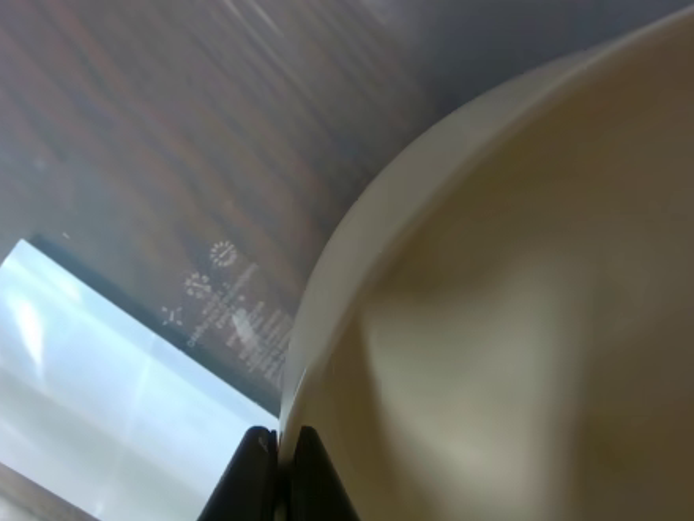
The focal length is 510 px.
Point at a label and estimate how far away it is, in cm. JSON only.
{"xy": [84, 414], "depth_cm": 18.9}
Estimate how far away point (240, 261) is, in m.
0.186
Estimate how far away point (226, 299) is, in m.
0.188
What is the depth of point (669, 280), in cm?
14.5
